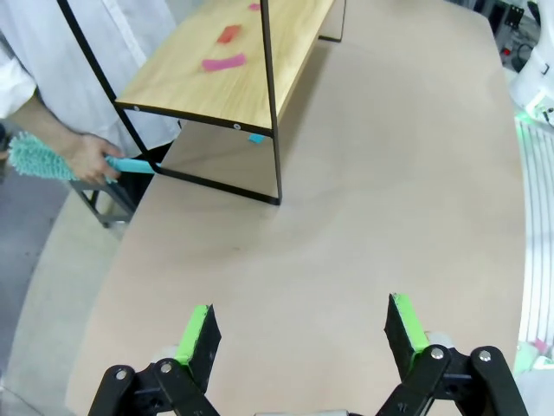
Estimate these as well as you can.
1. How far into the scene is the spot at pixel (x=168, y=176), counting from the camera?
0.460 m
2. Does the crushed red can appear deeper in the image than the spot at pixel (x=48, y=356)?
no crushed red can in view
